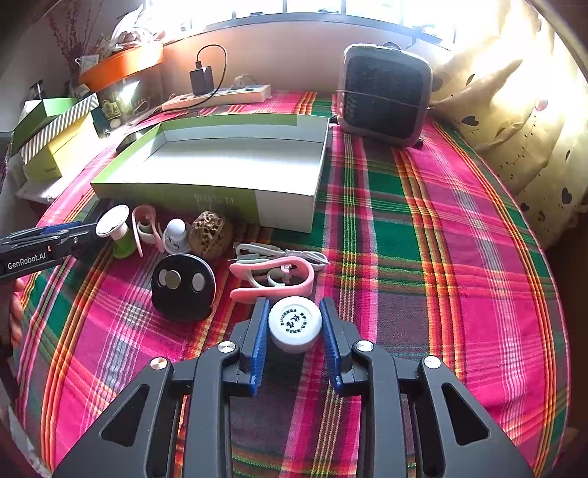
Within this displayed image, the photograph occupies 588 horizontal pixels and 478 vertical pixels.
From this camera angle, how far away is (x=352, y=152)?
24.1 centimetres

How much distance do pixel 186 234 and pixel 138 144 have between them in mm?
197

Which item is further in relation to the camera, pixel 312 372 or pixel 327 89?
pixel 327 89

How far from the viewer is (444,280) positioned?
0.448 feet

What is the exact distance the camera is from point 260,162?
0.222 metres

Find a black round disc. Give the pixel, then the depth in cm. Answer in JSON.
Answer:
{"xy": [183, 285], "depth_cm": 11.8}

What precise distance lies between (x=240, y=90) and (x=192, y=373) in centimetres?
48.8

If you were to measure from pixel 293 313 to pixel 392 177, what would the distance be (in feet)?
0.595

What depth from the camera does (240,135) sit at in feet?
0.839

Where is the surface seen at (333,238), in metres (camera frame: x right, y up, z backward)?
(0.030, 0.006, -0.161)

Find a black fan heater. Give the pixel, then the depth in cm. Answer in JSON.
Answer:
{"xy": [386, 96], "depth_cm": 20.7}

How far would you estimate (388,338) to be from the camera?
11.5 centimetres

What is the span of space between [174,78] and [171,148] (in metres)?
0.471

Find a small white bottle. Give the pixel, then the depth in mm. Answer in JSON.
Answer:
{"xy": [294, 325], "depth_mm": 104}

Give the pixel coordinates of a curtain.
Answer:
(522, 121)

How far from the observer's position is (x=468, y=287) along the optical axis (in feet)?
0.431

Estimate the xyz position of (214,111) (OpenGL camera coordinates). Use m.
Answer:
(-0.151, 0.261, -0.363)

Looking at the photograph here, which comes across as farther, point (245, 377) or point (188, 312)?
point (188, 312)

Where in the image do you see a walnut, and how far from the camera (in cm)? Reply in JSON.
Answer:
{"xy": [211, 234], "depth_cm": 13.6}

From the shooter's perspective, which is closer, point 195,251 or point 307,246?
point 195,251

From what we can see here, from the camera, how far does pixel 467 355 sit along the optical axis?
101 mm

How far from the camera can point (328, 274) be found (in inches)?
5.63
